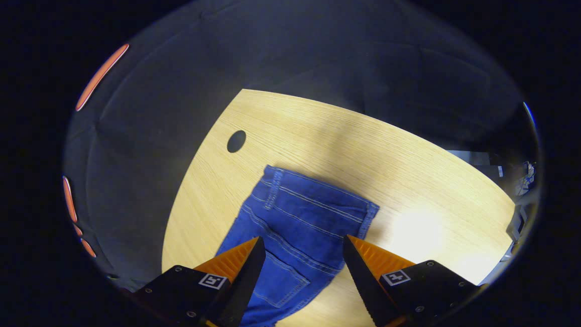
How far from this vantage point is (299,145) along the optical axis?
24.4cm

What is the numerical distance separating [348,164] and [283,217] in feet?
0.38

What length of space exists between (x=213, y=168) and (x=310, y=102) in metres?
0.26

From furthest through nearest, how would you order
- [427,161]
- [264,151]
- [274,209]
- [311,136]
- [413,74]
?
[413,74] > [264,151] > [311,136] > [274,209] > [427,161]

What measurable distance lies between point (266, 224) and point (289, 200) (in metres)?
0.05

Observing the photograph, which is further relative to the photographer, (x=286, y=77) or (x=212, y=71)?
(x=286, y=77)

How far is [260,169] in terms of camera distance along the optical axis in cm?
26.5

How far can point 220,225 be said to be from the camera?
267 mm

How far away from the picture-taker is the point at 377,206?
0.15m

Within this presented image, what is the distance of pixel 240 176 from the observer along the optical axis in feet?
0.93

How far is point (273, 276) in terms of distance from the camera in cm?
17.4

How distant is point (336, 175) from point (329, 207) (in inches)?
1.92

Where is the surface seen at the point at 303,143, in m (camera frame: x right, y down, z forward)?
(0.019, -0.035, 0.242)

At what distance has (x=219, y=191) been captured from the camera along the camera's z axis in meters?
0.30

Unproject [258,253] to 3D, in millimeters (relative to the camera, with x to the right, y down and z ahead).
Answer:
(-29, 88, 118)

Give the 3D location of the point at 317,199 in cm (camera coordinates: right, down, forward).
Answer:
(3.1, 4.8, 18.4)

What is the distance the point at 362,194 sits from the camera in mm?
174

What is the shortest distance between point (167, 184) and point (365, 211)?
0.46 metres

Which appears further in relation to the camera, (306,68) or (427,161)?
(306,68)

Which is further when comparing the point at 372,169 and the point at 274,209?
the point at 274,209

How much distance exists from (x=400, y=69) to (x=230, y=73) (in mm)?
532

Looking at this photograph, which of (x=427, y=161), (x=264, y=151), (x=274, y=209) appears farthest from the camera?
(x=264, y=151)

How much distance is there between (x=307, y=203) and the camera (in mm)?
189
